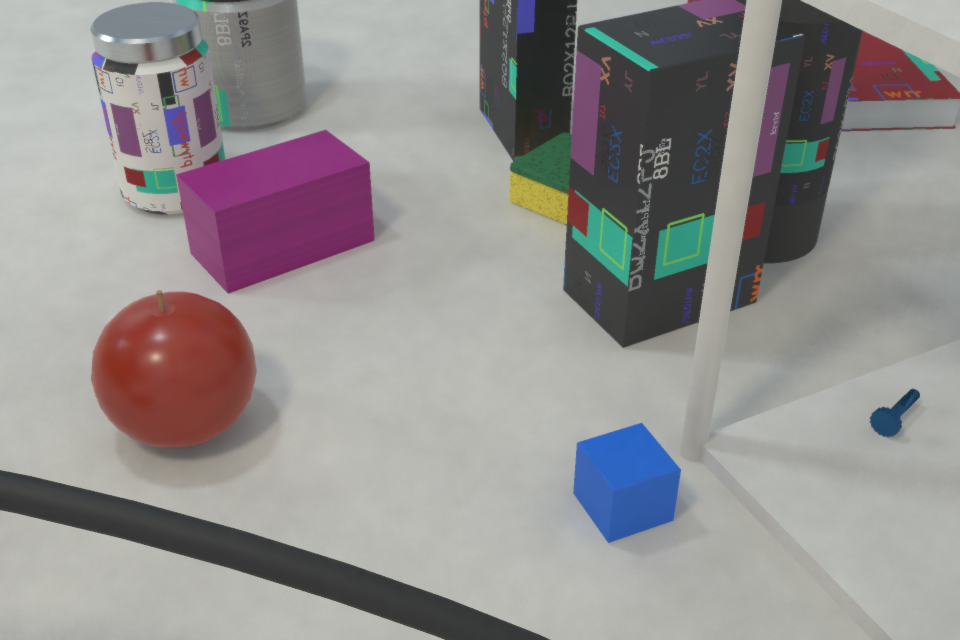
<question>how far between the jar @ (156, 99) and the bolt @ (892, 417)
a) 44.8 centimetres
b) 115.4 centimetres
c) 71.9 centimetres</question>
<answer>a) 44.8 centimetres</answer>
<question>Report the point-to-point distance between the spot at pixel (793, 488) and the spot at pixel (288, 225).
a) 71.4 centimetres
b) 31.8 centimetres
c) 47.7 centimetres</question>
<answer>b) 31.8 centimetres</answer>
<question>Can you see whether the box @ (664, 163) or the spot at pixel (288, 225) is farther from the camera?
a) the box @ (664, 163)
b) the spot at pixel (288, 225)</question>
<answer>b) the spot at pixel (288, 225)</answer>
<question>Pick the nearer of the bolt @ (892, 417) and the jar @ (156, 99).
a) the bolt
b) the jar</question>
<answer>a) the bolt</answer>
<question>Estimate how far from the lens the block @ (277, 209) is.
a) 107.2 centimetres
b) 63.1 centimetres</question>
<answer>b) 63.1 centimetres</answer>
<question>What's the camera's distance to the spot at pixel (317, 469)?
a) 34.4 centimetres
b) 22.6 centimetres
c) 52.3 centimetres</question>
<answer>c) 52.3 centimetres</answer>
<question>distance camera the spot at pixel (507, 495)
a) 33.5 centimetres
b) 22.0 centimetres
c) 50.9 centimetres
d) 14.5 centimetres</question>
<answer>c) 50.9 centimetres</answer>
